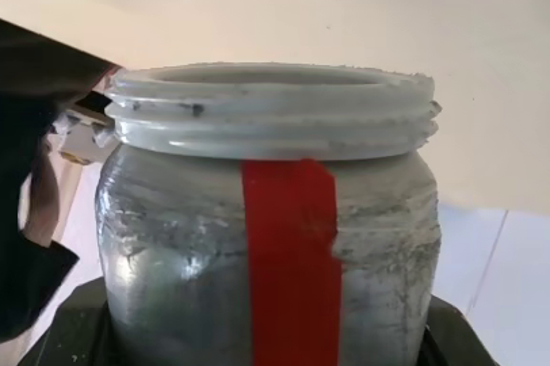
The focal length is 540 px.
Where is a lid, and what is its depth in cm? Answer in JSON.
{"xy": [199, 110], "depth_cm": 6.1}
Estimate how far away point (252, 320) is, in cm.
6.2
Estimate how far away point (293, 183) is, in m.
0.059
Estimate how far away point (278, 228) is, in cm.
5.8
